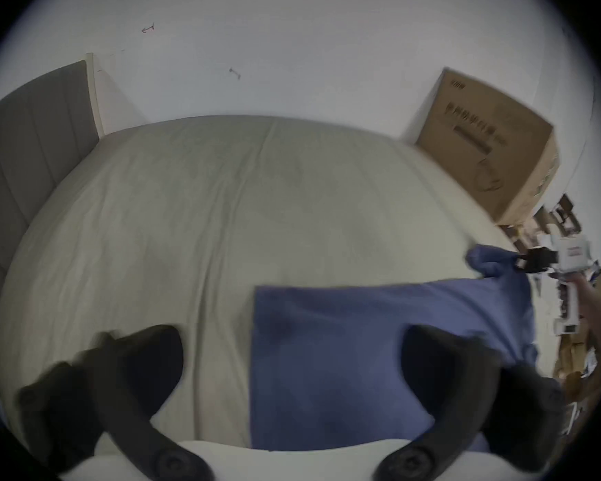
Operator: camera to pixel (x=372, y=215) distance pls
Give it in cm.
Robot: About 32.6 centimeters.
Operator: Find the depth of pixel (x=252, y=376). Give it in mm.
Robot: About 144 millimeters.
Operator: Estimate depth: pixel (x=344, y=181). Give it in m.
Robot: About 0.387 meters.
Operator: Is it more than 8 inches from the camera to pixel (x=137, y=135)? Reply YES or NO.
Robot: YES.
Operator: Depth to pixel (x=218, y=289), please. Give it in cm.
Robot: About 19.5 centimeters.
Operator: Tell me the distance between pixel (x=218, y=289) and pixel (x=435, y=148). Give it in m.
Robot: About 1.052 meters.
